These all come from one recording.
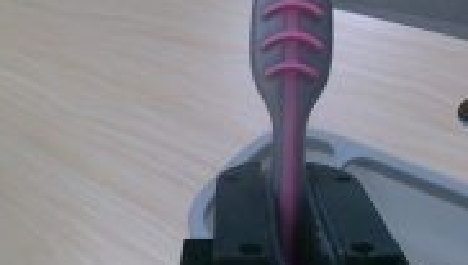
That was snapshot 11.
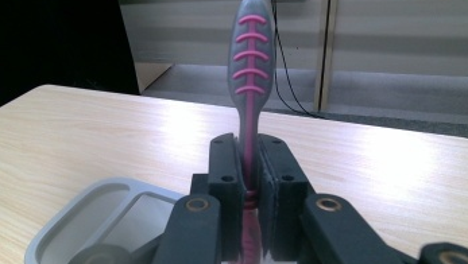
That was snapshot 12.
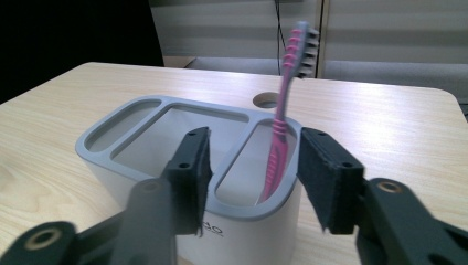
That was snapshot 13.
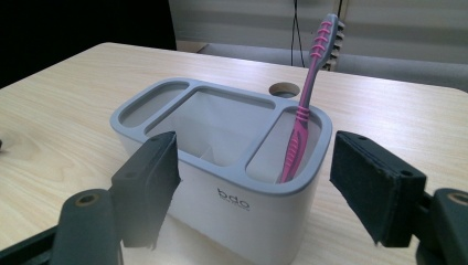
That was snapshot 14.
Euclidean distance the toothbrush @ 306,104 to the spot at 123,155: 0.25 m.
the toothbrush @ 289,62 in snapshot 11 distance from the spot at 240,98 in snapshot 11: 0.35 m.
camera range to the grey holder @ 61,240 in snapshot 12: 0.17 m.
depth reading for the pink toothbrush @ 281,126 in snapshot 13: 0.15 m.
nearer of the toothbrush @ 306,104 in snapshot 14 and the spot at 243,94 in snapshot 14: The toothbrush @ 306,104 in snapshot 14.
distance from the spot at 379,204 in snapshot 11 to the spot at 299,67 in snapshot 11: 0.15 m.
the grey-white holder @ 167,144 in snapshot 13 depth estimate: 0.22 m.
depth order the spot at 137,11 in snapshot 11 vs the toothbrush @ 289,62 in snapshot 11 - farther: The spot at 137,11 in snapshot 11.
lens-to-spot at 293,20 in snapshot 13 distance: 1.32 m.
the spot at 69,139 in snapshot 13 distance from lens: 0.37 m.
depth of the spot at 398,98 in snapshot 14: 0.34 m.
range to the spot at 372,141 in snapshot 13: 0.29 m.
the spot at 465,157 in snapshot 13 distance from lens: 0.25 m.
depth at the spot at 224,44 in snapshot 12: 1.55 m.
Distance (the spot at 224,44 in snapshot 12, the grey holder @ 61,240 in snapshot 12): 1.47 m.
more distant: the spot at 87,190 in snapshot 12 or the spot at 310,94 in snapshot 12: The spot at 310,94 in snapshot 12.
